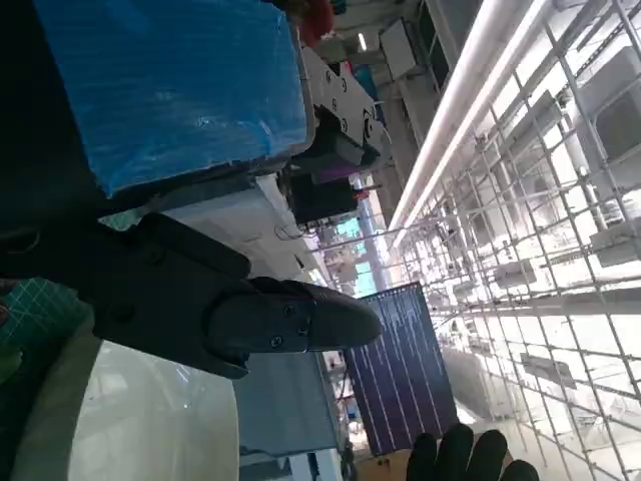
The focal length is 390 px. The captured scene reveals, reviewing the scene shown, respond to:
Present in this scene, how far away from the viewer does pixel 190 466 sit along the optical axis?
380 millimetres

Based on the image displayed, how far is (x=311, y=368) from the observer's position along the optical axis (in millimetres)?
1171

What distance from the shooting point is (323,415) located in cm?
112.2

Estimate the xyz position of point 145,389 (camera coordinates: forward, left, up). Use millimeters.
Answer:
(360, 160, -135)

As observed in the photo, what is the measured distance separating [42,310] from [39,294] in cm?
1.1

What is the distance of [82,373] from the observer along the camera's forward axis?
221mm

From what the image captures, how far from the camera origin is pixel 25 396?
23.0 cm

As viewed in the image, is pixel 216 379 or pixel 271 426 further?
pixel 271 426

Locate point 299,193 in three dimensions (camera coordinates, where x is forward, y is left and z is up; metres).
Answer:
(2.401, 0.117, 0.299)

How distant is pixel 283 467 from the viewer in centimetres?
120.5

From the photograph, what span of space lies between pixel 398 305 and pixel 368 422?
0.442m

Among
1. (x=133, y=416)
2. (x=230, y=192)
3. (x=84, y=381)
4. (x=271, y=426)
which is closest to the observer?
(x=84, y=381)

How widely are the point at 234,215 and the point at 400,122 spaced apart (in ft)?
12.447

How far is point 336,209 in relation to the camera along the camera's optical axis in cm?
238.3

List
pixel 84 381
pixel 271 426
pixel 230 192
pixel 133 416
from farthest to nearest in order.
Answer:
1. pixel 230 192
2. pixel 271 426
3. pixel 133 416
4. pixel 84 381

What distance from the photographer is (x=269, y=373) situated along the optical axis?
119.1 centimetres

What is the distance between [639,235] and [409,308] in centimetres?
231.5

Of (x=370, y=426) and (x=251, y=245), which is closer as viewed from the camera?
(x=370, y=426)

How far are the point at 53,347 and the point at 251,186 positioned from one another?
1.868 metres

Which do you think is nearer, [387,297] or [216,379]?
[216,379]

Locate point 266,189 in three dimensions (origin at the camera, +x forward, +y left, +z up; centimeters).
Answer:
(186.2, 24.7, 25.1)

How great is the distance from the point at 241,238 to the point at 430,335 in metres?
1.560

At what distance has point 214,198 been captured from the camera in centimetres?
213.6
